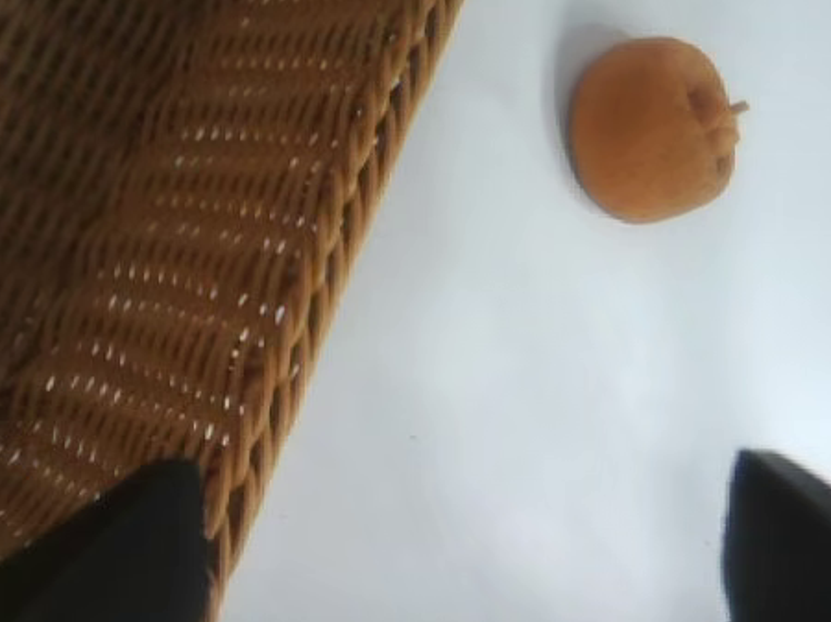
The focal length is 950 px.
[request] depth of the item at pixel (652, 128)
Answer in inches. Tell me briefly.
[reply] It's 15.8 in away.
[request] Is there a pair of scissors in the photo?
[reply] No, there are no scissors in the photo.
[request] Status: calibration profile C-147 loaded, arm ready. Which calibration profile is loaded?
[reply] The loaded calibration profile is C-147.
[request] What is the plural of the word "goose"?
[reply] Geese
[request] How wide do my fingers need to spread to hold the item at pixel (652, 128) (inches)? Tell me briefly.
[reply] My estimate is 3.0 in.
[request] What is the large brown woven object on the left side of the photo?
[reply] A wicker basket
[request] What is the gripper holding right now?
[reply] Nothing
